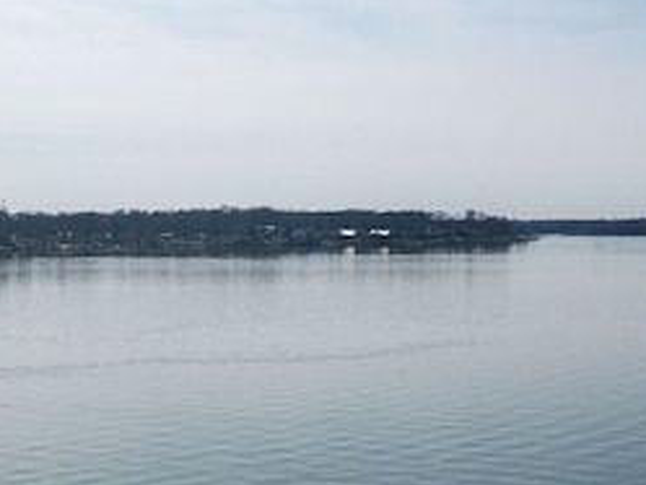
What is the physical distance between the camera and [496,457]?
6661cm

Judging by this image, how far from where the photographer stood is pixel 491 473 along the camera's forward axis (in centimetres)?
6284

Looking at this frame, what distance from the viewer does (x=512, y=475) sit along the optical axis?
62296mm

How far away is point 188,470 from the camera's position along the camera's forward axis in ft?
208

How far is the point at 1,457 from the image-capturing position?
217ft
